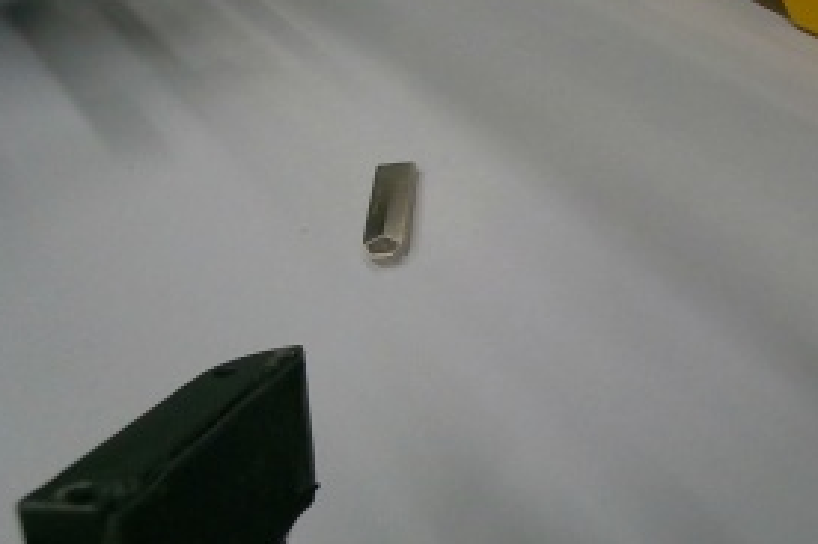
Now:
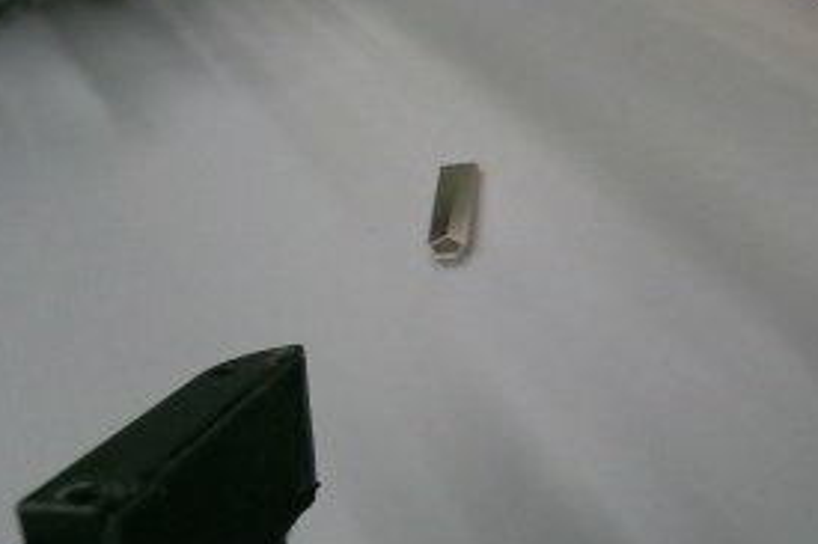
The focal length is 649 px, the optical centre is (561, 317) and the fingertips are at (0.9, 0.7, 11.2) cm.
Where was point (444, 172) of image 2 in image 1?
[380, 171]
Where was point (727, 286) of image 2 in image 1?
[676, 285]
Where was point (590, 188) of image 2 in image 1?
[531, 187]
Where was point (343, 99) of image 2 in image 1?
[279, 102]
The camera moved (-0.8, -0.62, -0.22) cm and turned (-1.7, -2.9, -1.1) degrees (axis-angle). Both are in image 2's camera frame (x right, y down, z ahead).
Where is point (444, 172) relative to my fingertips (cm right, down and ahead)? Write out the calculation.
In image 1: (380, 171)
Lens distortion: small
With the camera's turn undone = (380, 171) rotated by (1.7, 2.9, 1.1) degrees = (417, 149)
Disparity in x = 417 − 444 = -27 px
Pixels from centre = 417 − 561 = -144 px
Depth = (focal length × move right − pixels from centre × move ahead) / disparity = (649 × (-0.8) − (-144) × (-0.22)) / (-27) = (-519.2 − 31.68) / (-27) = -550.88 / (-27) = 20.4 cm
Right of the camera = (x − centre x) × depth / focal length = (444 − 561) × 20.4 / 649 = -3.7 cm
Down from the camera = (y − centre y) × depth / focal length = (172 − 317) × 20.4 / 649 = -4.6 cm
Offset = (right, down, depth) − fingertips = (-3.7, -4.6, 20.4) − (0.9, 0.7, 11.2) = (-4.6, -5.3, 9.2) cm
Between the fingers? no
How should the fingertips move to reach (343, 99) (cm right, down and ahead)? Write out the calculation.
In image 1: (279, 102)
Lens distortion: small
With the camera's turn undone = (279, 102) rotated by (1.7, 2.9, 1.1) degrees = (319, 80)
Disparity in x = 319 − 343 = -24 px
Pixels from centre = 319 − 561 = -242 px
Depth = (focal length × move right − pixels from centre × move ahead) / disparity = (649 × (-0.8) − (-242) × (-0.22)) / (-24) = (-519.2 − 53.24) / (-24) = -572.44 / (-24) = 23.9 cm
Right of the camera = (x − centre x) × depth / focal length = (343 − 561) × 23.9 / 649 = -8.0 cm
Down from the camera = (y − centre y) × depth / focal length = (99 − 317) × 23.9 / 649 = -8.0 cm
Offset = (right, down, depth) − fingertips = (-8.0, -8.0, 23.9) − (0.9, 0.7, 11.2) = (-8.9, -8.7, 12.7) cm
Between the fingers? no
